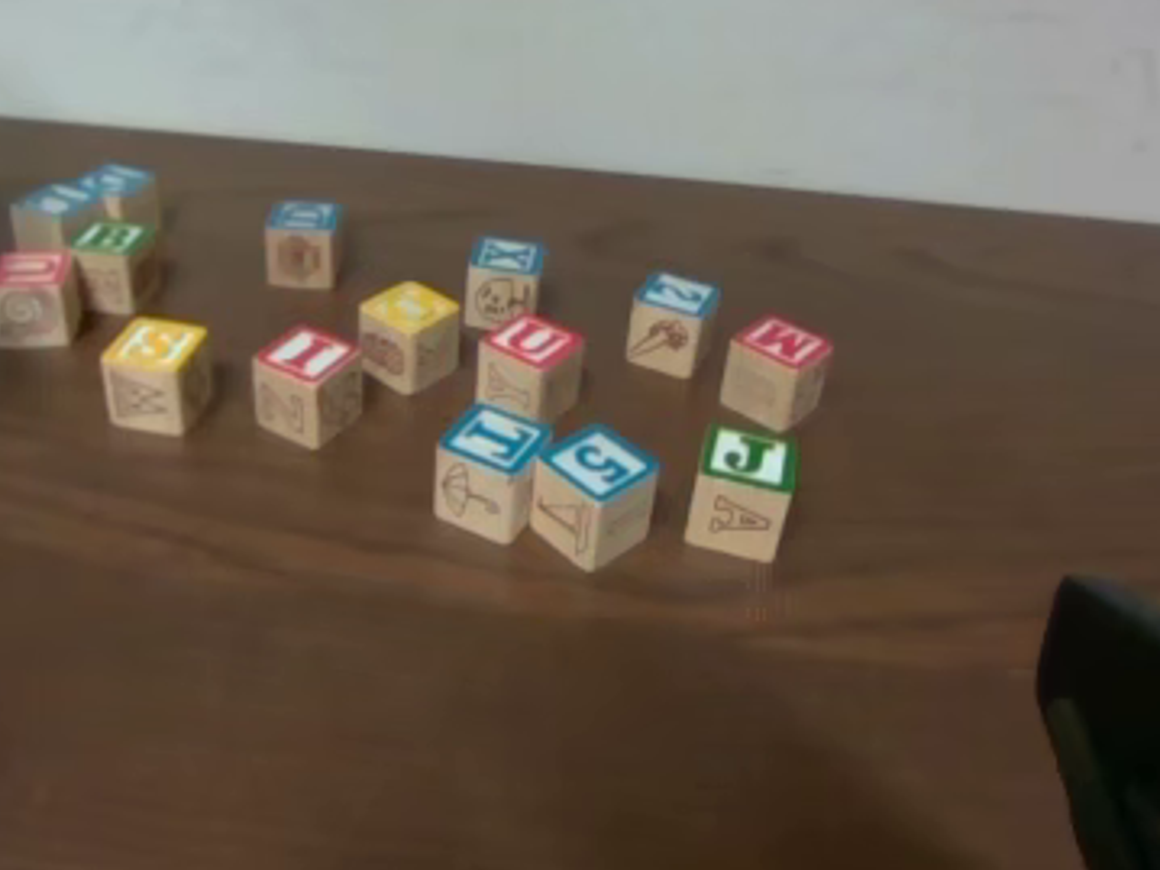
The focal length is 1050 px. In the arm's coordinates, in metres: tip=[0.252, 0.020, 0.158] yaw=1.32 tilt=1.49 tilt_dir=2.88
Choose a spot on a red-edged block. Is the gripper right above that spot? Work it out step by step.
Red-edged block: at (531, 354)
Spot straight below the gripper: below the image
Offset right in the image: about 0.024 m
Offset up in the image: about 0.272 m
Image right, in the arm's axes = (cos(yaw), sin(yaw)) = (cos(1.32), sin(1.32)) = (0.248, 0.969)
Image up, in the arm's axes = (-sin(yaw), cos(yaw)) = (-0.969, 0.248)
Move = offset right * image right + offset up * image up = 0.024 * (0.248, 0.969) + 0.272 * (-0.969, 0.248) = (-0.258, 0.091) m
New position = tip + move = (0.252, 0.020) + (-0.258, 0.091) = (-0.006, 0.111) m
Length of the move = sqrt((-0.258)^2 + 0.091^2) = 0.274 m
Lined up (within 0.02 m)? 0.274 >= 0.02, so no
